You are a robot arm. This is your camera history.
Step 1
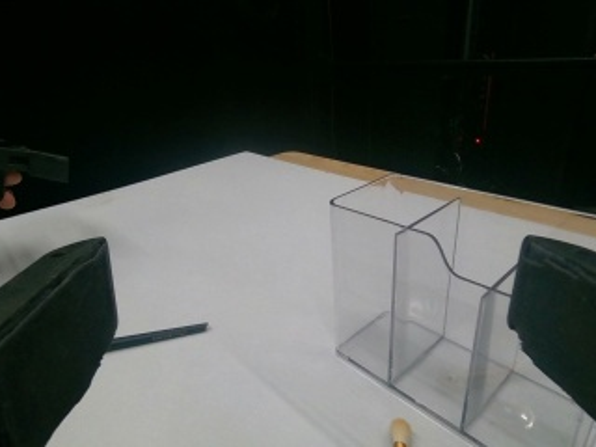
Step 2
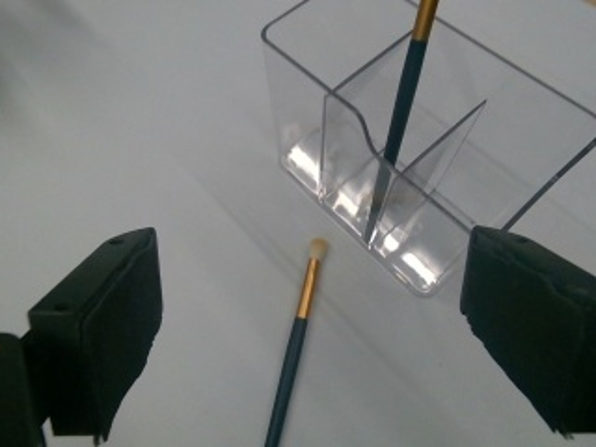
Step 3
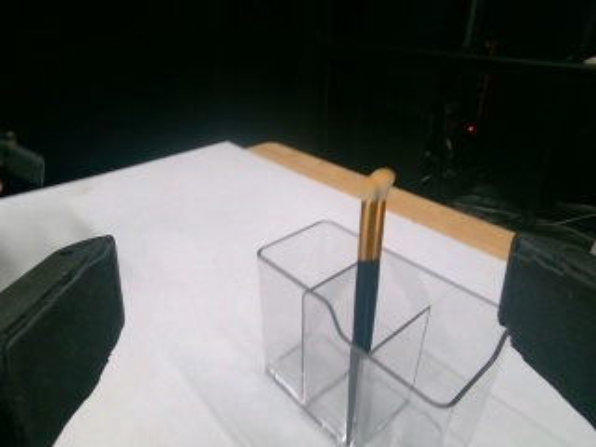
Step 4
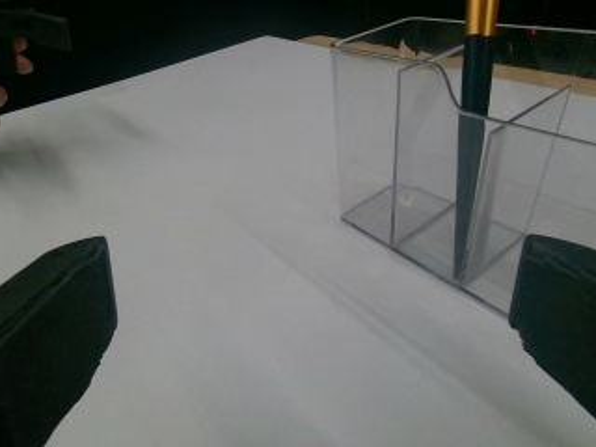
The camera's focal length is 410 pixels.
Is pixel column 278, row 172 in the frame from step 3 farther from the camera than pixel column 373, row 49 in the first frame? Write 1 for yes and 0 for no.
0

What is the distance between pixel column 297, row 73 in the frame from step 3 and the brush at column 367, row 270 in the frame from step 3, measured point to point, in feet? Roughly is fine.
~4 ft.

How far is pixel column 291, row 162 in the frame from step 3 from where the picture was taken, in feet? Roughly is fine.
~2 ft.

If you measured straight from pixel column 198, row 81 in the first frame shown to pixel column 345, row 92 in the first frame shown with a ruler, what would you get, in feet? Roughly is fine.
~2 ft.

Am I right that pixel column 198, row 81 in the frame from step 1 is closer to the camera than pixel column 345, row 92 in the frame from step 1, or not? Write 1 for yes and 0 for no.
1

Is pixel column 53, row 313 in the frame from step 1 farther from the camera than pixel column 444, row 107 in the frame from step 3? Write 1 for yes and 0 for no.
0

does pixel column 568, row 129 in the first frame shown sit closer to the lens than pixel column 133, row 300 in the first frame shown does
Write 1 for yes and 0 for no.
0

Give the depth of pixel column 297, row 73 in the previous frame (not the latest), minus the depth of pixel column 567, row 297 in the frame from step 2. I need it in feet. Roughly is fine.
5 ft.

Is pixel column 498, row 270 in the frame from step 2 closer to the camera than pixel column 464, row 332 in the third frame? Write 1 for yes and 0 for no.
1

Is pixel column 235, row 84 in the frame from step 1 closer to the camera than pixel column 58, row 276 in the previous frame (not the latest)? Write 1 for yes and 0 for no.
0

